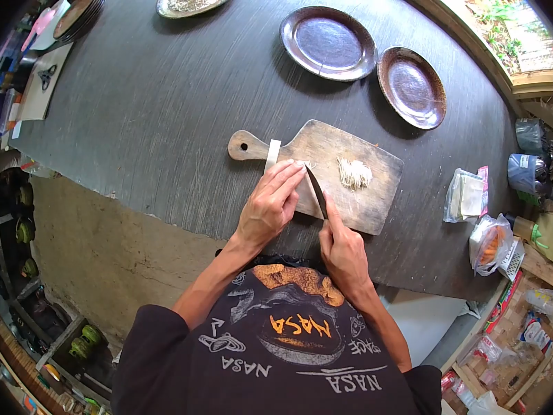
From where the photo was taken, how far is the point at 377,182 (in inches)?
14.30

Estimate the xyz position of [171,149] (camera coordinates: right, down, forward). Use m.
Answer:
(-0.189, -0.106, 0.340)

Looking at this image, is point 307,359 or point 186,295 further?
point 186,295

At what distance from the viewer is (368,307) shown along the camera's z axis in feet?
1.012

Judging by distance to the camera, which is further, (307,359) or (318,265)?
(318,265)

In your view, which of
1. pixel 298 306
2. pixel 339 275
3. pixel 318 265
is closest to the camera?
pixel 298 306

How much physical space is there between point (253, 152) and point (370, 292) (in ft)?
1.002

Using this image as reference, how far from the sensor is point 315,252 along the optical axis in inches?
15.47

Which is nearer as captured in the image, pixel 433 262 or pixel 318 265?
pixel 318 265

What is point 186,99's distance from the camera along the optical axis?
1.059 ft

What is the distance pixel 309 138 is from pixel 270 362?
32.3 cm

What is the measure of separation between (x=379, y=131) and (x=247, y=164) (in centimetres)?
26.0

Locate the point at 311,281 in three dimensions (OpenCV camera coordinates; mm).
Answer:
(53, 110, 300)

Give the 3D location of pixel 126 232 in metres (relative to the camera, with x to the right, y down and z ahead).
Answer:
(-1.109, 0.176, 1.274)

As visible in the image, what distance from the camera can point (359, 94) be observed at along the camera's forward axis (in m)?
0.343

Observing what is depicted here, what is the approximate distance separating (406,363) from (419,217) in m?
0.322

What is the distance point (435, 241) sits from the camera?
0.421 m

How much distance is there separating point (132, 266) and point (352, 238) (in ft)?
5.438

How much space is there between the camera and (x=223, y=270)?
1.101 feet

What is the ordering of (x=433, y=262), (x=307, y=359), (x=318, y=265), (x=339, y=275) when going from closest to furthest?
(x=307, y=359), (x=339, y=275), (x=318, y=265), (x=433, y=262)

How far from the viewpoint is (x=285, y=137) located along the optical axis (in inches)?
13.76

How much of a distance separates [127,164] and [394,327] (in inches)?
23.86

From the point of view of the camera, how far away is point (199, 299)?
12.88 inches
